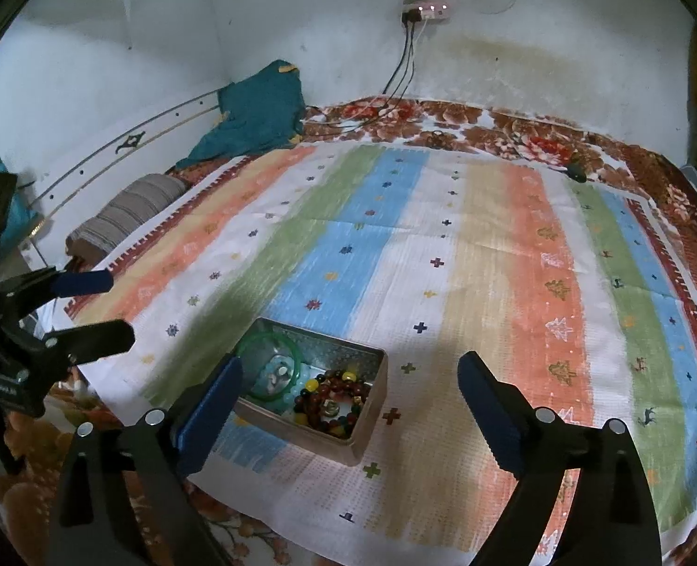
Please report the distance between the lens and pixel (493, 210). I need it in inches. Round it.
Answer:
I'd estimate 19 inches.
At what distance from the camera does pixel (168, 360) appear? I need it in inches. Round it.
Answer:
About 13 inches from the camera.
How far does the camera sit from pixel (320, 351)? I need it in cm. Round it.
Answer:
It's 28 centimeters away.
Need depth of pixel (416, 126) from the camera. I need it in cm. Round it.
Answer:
Depth: 82 centimeters.
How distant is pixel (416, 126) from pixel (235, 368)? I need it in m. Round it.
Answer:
~0.94 meters
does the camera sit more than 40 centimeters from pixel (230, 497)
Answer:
No.
